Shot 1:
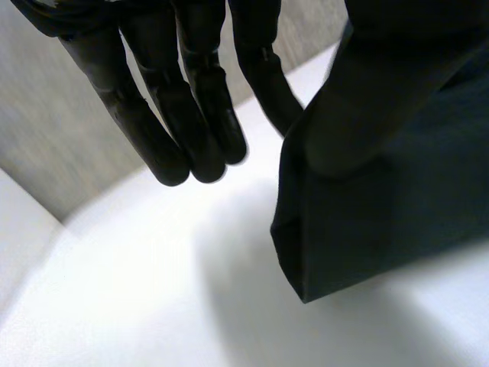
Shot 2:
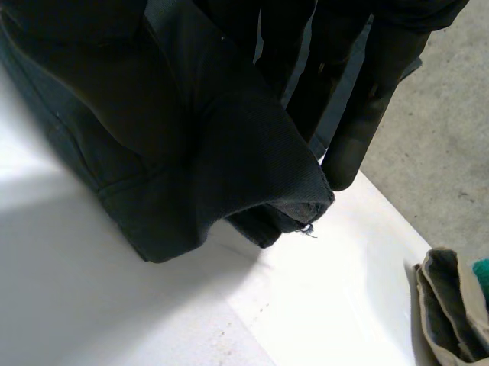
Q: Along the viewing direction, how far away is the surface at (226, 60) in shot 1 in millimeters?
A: 568
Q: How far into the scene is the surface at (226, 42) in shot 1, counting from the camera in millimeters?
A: 557
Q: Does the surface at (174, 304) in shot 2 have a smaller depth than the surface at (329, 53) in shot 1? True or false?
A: true
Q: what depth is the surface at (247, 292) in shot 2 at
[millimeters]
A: 168
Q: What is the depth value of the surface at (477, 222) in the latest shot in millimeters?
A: 556
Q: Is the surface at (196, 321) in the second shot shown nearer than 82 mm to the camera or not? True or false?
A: false
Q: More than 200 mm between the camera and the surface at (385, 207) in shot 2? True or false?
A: true
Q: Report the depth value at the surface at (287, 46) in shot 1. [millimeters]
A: 589
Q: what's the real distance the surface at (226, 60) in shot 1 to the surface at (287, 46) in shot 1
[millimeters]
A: 126
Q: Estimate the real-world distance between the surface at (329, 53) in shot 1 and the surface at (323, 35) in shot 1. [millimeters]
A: 43
